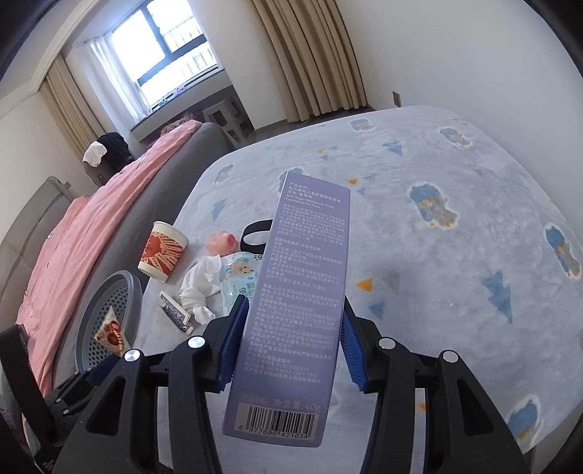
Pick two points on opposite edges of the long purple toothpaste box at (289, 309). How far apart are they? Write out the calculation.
True span ≈ 4.2 cm
Edge pixels: (251, 301), (342, 321)
Span in the image = sqrt((342 - 251)^2 + (321 - 301)^2) = 93 px
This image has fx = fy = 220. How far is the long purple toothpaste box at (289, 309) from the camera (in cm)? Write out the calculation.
Depth = focal length * true span / span in the image = 220 * 4.2 / 93 = 9.9 cm
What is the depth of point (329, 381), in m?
0.08
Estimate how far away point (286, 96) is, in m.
1.57
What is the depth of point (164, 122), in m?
1.94
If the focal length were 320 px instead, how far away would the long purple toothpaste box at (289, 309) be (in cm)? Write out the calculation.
Depth = focal length * true span / span in the image = 320 * 4.2 / 93 = 14.5 cm
